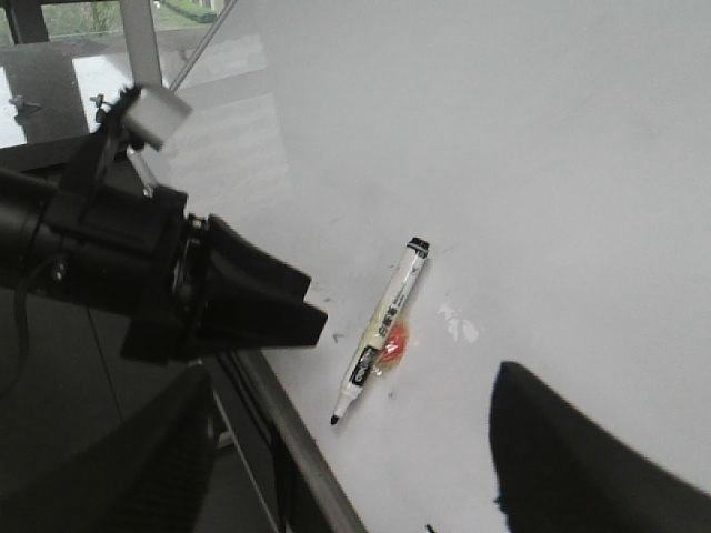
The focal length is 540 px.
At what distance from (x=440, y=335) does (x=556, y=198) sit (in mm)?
111

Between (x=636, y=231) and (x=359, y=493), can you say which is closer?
(x=636, y=231)

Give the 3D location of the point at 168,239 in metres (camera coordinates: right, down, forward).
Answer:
(-0.090, -0.007, 0.257)

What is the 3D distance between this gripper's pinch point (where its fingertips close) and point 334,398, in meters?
0.28

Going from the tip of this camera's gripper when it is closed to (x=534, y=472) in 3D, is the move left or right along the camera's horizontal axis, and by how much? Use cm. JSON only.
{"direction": "right", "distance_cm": 2.8}

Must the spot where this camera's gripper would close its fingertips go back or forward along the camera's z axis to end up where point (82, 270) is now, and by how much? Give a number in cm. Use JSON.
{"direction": "forward", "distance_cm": 12.8}

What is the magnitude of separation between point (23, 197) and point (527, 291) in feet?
0.86

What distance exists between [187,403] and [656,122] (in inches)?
12.06

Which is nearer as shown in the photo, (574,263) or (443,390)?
(574,263)

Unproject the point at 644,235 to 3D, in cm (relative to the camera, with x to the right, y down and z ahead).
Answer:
(15.0, -1.0, 28.9)

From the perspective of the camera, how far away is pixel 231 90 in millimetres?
659

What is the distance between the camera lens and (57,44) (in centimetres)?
128.2

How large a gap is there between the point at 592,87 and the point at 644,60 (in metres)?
0.03

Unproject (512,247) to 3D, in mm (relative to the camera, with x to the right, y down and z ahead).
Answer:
(95, -5, 338)

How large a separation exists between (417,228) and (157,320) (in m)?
0.22

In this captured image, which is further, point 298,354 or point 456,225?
point 298,354

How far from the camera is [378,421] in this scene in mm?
357

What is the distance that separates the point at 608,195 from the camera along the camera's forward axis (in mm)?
310

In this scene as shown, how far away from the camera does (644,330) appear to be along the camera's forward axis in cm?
27.3

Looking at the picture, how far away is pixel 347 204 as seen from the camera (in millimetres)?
453

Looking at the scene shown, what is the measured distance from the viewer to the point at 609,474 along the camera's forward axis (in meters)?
0.07

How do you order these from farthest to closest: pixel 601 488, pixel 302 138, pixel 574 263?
pixel 302 138 → pixel 574 263 → pixel 601 488

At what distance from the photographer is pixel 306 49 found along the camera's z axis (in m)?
0.58

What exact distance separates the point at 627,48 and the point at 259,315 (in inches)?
10.72

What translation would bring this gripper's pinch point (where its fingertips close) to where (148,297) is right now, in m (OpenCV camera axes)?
(-0.089, -0.014, 0.112)

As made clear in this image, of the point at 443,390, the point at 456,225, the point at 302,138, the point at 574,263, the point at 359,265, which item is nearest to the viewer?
the point at 574,263

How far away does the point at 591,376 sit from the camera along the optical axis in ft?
0.92
